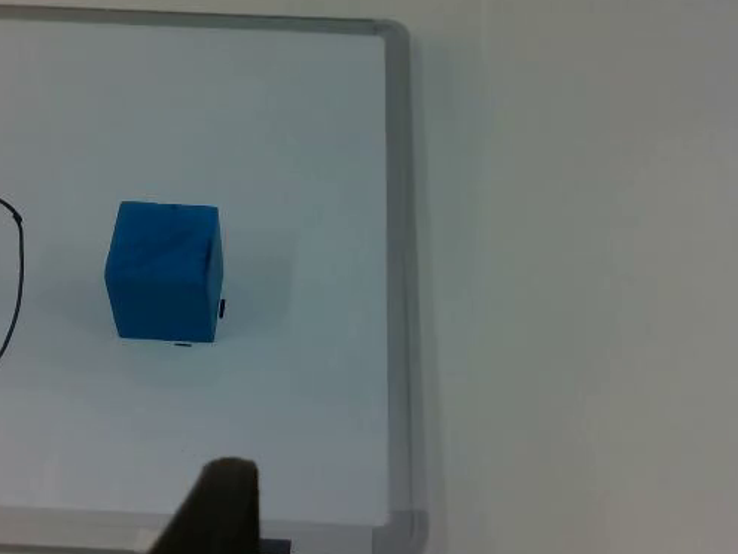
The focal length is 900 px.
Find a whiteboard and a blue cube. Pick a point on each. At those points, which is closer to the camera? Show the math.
Whiteboard: at (70, 113), depth ~ 57.5 cm
Blue cube: at (162, 265), depth ~ 42.9 cm
Comparison: 42.9 < 57.5
Answer: blue cube
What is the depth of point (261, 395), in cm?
44.2
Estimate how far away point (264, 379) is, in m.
0.448
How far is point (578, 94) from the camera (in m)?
0.595
